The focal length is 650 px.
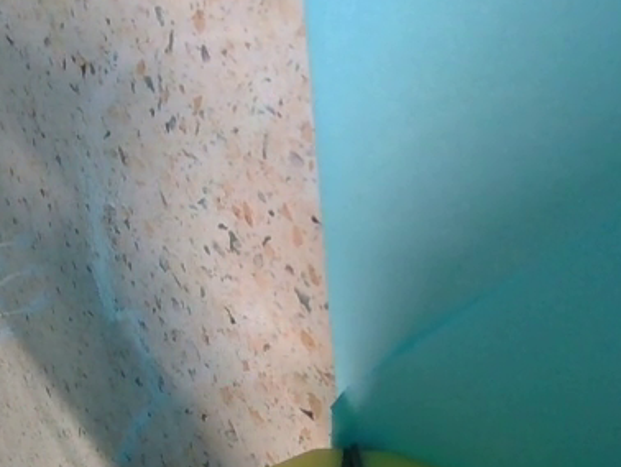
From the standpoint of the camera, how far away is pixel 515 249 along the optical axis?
0.204ft

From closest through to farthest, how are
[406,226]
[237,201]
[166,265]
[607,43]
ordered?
1. [607,43]
2. [406,226]
3. [237,201]
4. [166,265]

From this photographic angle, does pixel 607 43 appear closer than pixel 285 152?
Yes

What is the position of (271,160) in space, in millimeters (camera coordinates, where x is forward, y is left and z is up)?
(89, 5, 10)

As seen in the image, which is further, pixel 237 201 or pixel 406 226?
pixel 237 201

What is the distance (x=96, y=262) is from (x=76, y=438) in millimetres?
95

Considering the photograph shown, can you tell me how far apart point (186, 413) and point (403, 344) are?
7.6cm

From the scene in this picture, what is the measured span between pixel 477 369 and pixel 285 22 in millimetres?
47

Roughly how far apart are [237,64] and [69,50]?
57 mm

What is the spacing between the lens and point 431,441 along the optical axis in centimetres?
8.0

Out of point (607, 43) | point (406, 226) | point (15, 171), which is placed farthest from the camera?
point (15, 171)

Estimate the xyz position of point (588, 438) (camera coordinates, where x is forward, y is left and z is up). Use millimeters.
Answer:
(62, -28, -20)

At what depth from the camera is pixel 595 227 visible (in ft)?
0.181

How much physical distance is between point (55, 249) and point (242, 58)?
0.356 feet

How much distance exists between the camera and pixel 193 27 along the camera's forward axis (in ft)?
0.311

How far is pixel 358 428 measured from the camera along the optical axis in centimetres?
9.1

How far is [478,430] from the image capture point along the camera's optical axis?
0.073 metres

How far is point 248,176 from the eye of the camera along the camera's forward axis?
9.5 cm

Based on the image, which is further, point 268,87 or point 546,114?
point 268,87

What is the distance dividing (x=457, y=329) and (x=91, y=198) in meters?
0.100

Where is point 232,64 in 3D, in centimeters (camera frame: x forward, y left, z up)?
(9.0, 1.1, 2.3)

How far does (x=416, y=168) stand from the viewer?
0.225 feet

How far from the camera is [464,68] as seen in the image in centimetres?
6.0
